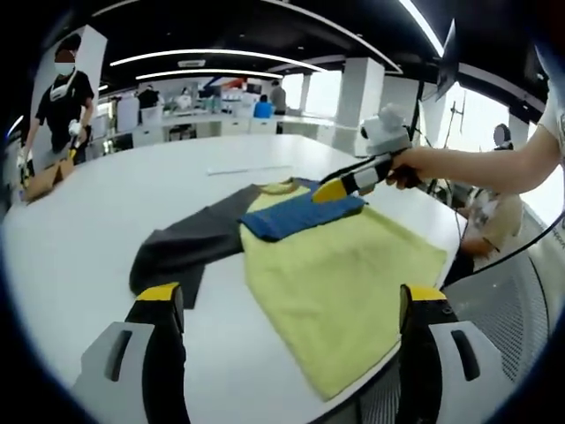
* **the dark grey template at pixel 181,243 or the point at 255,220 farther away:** The point at 255,220.
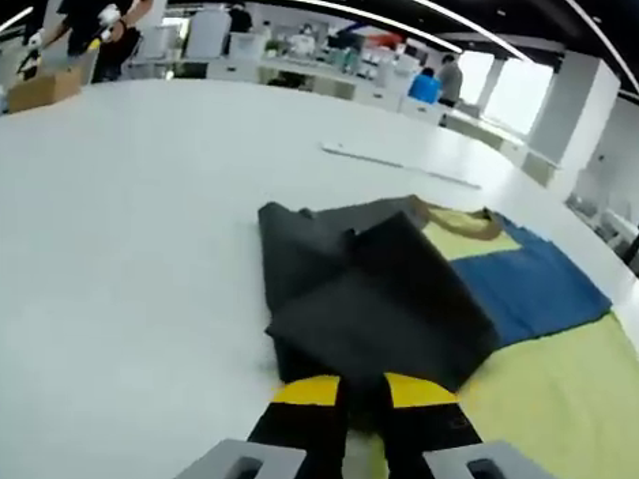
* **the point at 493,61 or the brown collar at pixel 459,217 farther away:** The point at 493,61.
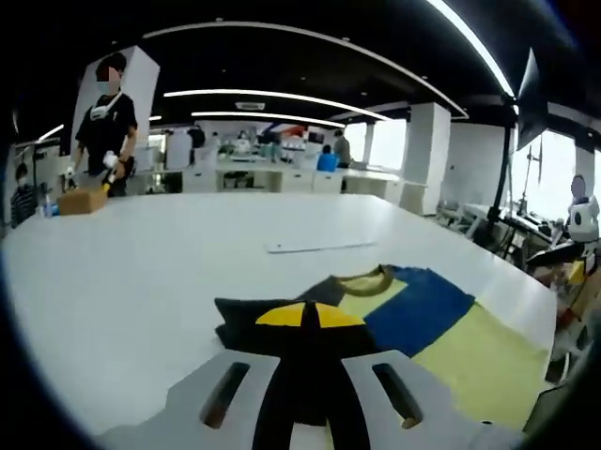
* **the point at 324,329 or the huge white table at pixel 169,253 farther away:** The huge white table at pixel 169,253.
